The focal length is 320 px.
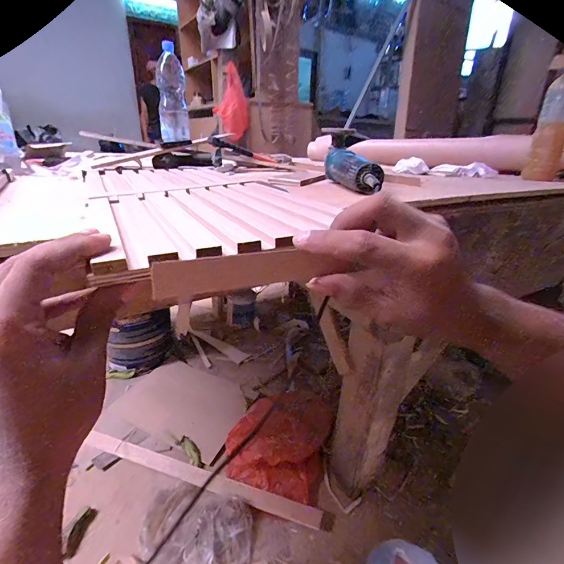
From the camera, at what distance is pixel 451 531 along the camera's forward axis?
0.916 m

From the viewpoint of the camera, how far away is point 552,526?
82.1 cm

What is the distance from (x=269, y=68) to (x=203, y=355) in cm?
219.7

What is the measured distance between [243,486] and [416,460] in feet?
1.796

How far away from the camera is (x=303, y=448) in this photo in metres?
1.019

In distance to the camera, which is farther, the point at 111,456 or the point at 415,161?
the point at 415,161

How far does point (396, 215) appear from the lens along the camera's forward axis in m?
0.212

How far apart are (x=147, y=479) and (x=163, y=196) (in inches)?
35.65

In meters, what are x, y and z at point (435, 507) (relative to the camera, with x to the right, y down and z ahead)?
(0.458, 0.671, 0.966)

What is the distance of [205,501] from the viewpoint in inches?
33.60

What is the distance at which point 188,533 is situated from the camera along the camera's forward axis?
780mm

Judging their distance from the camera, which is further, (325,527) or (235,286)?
(325,527)

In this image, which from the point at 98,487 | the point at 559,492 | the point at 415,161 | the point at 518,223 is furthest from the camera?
the point at 415,161

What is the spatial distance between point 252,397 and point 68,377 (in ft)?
3.700

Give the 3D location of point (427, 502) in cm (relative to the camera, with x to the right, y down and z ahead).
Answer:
(43.6, 65.9, 97.0)

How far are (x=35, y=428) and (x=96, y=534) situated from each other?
36.26 inches

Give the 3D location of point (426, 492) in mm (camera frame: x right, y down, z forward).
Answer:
(437, 638, 982)

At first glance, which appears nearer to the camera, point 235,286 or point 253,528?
point 235,286

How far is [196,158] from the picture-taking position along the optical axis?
0.956m

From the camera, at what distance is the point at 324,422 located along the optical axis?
1118 millimetres

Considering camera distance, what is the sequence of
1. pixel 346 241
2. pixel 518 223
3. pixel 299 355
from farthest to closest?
pixel 299 355 > pixel 518 223 > pixel 346 241

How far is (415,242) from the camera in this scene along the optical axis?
0.209 m

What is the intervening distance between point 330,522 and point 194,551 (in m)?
0.362
